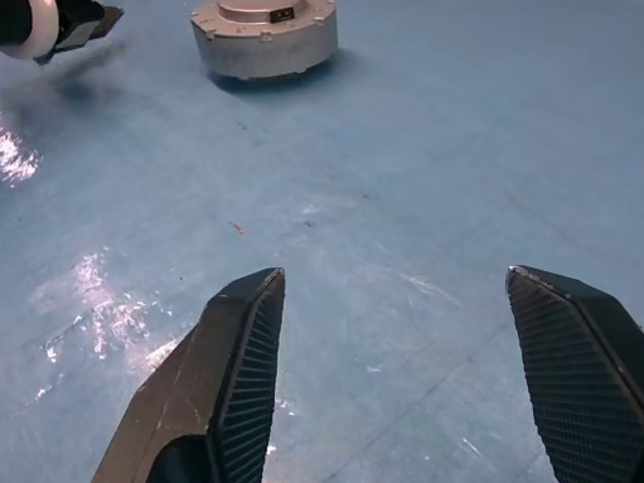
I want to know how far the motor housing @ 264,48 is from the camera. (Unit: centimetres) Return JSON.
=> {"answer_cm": 30.3}
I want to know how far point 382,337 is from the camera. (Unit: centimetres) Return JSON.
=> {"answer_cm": 17.4}
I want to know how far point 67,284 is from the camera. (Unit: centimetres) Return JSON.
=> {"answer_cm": 20.4}
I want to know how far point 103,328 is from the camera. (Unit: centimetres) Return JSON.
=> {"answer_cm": 18.5}
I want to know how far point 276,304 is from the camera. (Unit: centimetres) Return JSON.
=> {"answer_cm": 9.8}
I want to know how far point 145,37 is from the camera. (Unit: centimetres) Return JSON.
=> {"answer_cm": 41.3}
